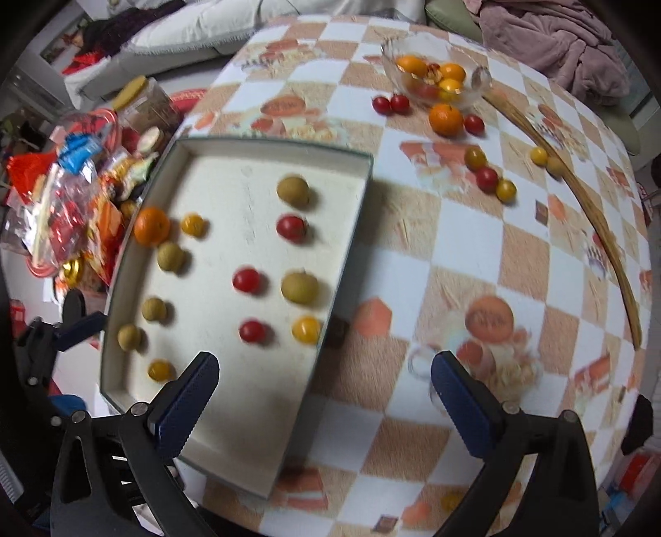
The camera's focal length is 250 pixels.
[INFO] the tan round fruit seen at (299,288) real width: 26 mm
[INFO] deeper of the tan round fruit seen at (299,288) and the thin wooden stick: the thin wooden stick
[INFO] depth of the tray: 223 mm
